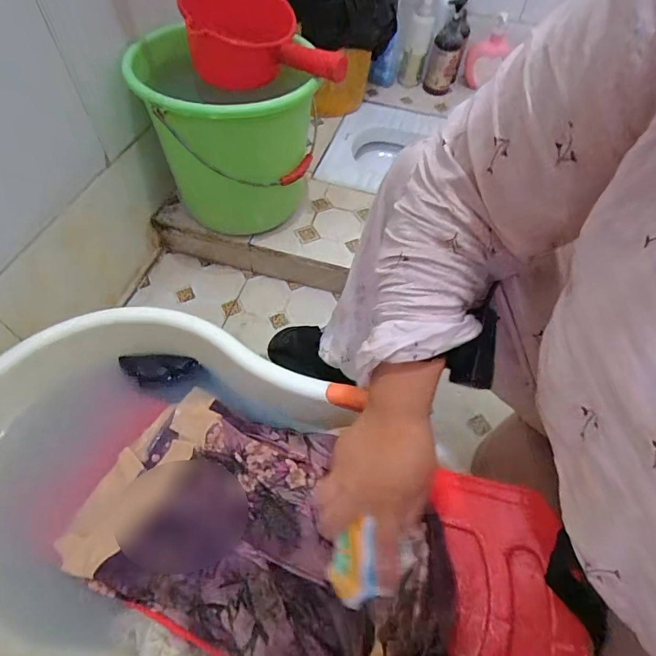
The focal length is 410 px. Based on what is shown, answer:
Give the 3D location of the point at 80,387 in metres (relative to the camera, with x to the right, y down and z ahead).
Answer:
(-0.339, 0.081, 0.555)

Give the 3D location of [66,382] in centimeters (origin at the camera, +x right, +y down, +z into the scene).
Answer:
(-35.0, 7.3, 54.2)

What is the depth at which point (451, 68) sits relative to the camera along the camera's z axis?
1.245m

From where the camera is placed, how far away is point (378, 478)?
0.339 meters

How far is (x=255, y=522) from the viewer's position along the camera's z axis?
0.422 metres

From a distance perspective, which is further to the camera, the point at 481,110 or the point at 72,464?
the point at 72,464

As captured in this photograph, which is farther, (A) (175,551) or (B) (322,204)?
(B) (322,204)

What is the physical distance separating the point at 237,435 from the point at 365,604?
0.781 ft

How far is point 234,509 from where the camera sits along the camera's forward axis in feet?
1.449

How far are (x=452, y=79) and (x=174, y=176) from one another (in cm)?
97.3

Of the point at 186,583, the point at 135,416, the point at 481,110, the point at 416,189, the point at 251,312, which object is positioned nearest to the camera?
the point at 481,110

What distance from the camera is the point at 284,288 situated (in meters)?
0.874

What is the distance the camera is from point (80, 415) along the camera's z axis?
557mm

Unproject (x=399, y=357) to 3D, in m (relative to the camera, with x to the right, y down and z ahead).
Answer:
(0.057, 0.023, 0.325)

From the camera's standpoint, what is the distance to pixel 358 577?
1.154ft

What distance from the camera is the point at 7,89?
63.0 centimetres

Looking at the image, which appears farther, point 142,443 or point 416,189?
point 142,443

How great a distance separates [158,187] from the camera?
788 mm

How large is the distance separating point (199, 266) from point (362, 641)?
2.443 feet

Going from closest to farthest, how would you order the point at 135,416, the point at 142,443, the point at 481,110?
the point at 481,110
the point at 142,443
the point at 135,416

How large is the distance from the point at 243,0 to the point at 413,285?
2.258ft

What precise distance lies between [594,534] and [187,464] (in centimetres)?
42.1

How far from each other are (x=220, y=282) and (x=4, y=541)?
54.5 cm
